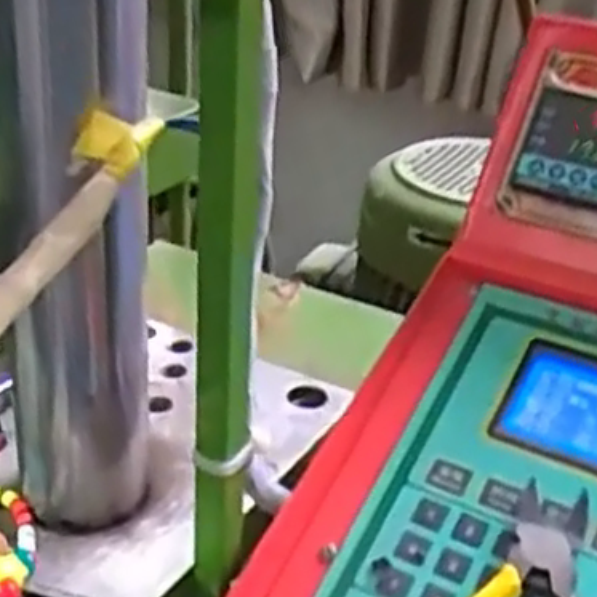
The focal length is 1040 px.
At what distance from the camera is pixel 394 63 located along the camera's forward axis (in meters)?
1.75

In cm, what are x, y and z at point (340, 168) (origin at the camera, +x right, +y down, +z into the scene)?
(7.1, -22.1, 178.8)

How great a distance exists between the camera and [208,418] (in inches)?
14.54

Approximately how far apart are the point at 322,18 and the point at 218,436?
132.0 centimetres

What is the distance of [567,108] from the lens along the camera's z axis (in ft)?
1.58

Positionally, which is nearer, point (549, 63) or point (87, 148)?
point (87, 148)

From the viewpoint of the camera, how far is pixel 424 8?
1.64 m

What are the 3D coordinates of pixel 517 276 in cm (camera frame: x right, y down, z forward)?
(10.1, -1.0, 48.3)

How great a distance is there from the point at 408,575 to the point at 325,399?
12.9 cm

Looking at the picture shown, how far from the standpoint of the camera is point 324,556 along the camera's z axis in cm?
41.9

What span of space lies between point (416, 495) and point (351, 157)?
1395mm

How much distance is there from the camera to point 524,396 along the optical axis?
45.0 centimetres

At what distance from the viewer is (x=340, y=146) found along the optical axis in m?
1.77

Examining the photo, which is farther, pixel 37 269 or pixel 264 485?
pixel 264 485

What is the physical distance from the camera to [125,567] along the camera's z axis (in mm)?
403

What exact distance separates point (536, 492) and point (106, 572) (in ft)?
0.57

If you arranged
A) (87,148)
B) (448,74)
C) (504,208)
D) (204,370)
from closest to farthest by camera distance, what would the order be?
1. (87,148)
2. (204,370)
3. (504,208)
4. (448,74)

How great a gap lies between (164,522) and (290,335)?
28.5cm

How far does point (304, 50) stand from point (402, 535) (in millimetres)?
1337

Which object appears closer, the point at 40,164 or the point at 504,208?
the point at 40,164

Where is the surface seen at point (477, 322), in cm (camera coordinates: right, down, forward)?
(8.1, 1.1, 47.4)

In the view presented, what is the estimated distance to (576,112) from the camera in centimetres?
48.1

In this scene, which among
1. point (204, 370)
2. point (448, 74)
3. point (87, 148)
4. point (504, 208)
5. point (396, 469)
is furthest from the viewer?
point (448, 74)
